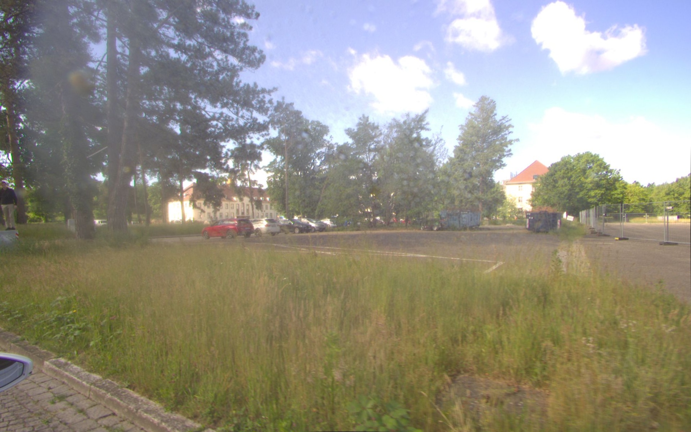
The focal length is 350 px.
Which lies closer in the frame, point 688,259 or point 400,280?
point 400,280

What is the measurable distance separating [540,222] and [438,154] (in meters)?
9.59

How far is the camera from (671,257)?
12388mm

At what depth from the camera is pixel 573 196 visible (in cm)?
6772

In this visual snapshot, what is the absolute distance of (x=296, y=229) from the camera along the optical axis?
1294 inches

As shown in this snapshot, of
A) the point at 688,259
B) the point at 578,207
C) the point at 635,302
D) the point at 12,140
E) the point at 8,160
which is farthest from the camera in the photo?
the point at 578,207

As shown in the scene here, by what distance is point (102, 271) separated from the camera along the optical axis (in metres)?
5.49

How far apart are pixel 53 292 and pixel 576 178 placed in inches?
3042

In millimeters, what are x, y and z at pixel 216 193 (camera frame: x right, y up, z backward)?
(-16222, 3486, -44135)

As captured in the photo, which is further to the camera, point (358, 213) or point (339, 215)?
point (339, 215)

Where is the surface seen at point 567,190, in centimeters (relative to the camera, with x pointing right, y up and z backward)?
(4079, 560, -6522)

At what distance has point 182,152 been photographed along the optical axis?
860 inches

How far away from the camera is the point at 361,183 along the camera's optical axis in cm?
3545

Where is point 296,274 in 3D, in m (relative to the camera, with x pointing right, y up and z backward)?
(-0.66, -0.67, -4.76)

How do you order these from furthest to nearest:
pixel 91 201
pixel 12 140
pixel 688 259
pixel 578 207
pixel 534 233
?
1. pixel 578 207
2. pixel 12 140
3. pixel 534 233
4. pixel 91 201
5. pixel 688 259

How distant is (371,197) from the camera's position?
31337mm

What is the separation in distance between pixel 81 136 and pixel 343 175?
2151cm

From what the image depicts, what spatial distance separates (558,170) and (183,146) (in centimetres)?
6845

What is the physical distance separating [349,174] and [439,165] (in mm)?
8180

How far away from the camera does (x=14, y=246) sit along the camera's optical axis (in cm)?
1175

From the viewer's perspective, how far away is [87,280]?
5501mm

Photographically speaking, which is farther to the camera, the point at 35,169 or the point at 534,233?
the point at 35,169

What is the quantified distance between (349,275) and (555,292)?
3.05 meters
